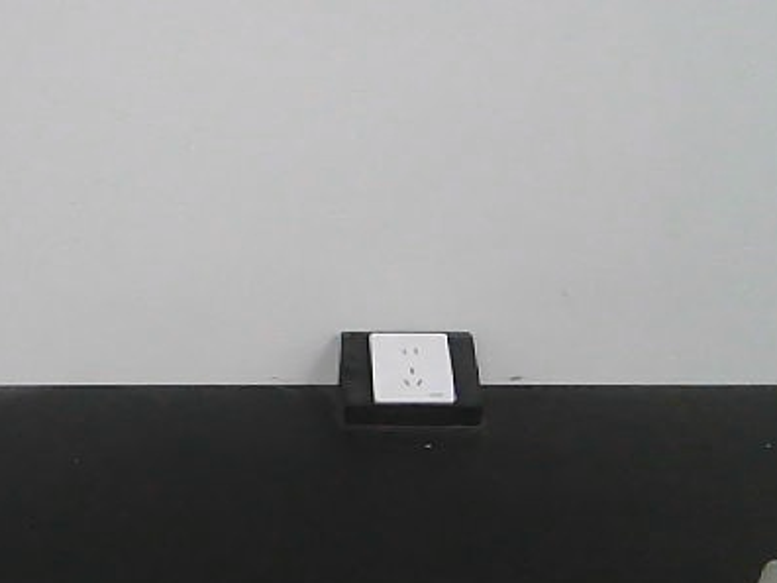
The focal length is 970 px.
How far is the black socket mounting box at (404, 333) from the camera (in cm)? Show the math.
Edges: (340, 334), (469, 332)
Actual size ≈ 14.3 cm
Size in the image = √((469 − 340)² + (334 − 332)²) = 129 px
Depth = focal length × actual size / size in the image = 970 × 14.3 / 129 = 107.5 cm
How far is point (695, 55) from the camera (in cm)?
96.3
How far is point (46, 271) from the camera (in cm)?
104.0
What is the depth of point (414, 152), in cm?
99.3
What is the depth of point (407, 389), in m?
1.018
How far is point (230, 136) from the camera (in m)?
0.986
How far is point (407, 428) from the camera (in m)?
1.011
